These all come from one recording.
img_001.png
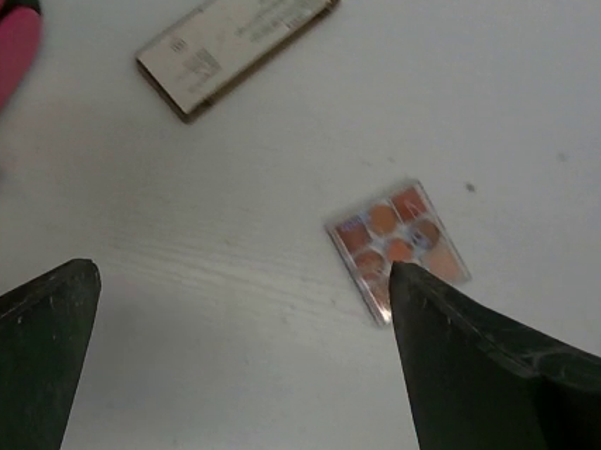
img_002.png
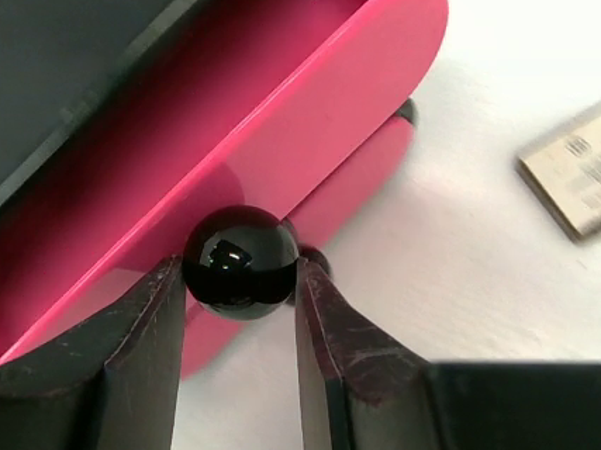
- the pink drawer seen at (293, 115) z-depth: 146 mm
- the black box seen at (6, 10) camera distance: 160 mm
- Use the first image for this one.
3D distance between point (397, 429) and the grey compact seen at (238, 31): 258 mm
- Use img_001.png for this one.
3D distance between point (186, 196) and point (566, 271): 252 mm
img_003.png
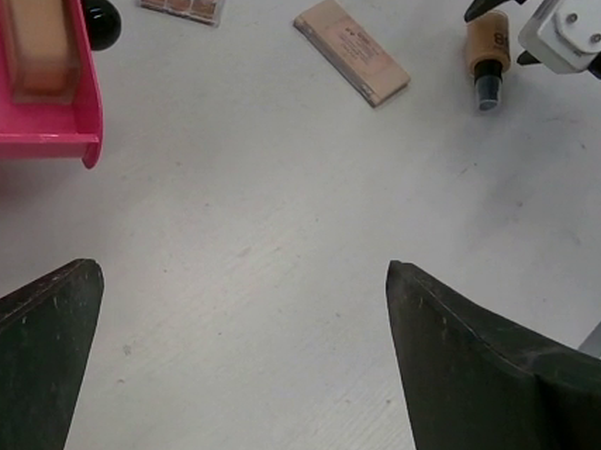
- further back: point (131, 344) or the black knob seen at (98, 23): Point (131, 344)
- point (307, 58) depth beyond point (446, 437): 368 mm
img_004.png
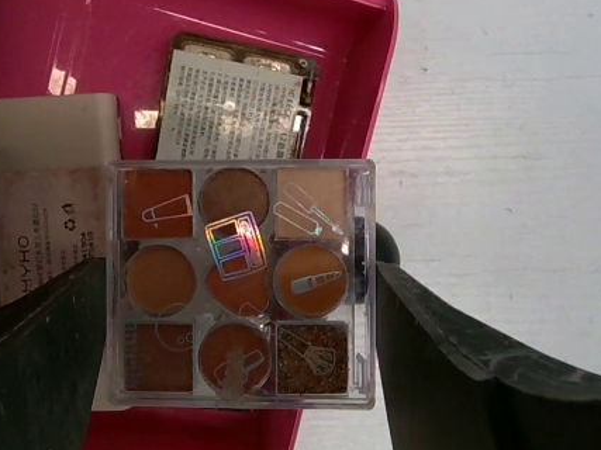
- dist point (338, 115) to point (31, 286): 120 mm
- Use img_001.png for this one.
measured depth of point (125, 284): 309 mm
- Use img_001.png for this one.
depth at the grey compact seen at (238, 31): 334 mm
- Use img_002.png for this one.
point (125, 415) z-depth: 83 mm
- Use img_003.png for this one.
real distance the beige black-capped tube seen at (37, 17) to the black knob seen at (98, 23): 34 mm
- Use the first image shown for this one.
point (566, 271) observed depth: 375 mm
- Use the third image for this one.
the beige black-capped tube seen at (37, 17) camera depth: 270 mm
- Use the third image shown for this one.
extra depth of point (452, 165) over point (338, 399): 98 mm
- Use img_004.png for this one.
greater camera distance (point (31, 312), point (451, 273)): Point (451, 273)
